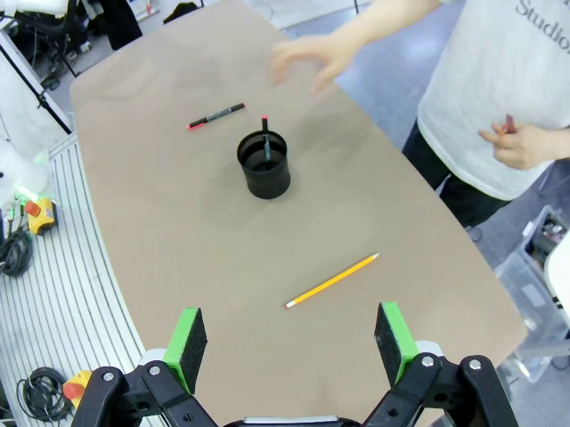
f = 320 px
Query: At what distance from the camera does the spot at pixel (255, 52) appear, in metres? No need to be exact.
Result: about 0.74 m
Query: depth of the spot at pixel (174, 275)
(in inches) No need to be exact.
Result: about 22 in
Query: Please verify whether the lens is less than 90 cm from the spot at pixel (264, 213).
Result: yep
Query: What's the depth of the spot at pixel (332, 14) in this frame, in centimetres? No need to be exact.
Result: about 221 cm
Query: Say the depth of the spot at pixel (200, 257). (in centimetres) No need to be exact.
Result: about 56 cm
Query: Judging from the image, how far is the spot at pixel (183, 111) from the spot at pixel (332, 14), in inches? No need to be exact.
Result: about 85 in
